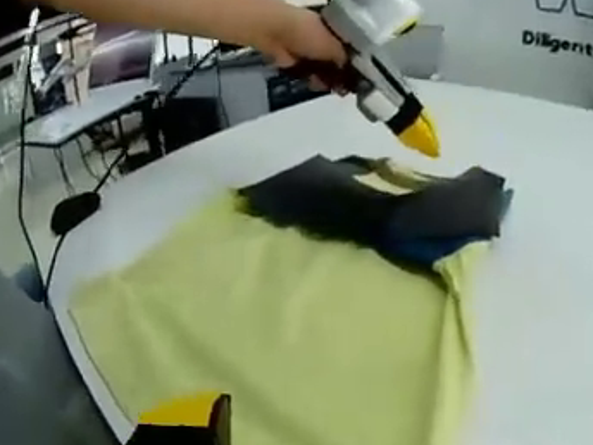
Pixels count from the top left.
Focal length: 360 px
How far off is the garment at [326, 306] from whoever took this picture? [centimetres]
approximately 27.6 cm

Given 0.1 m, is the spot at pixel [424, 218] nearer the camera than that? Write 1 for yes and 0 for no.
0

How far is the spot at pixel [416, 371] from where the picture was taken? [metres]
approximately 0.208 m

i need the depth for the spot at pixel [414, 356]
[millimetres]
approximately 218 mm

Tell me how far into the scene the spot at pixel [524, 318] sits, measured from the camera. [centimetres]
approximately 22.3 cm

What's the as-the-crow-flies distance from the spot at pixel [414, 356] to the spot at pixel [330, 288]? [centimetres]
approximately 9.5 cm

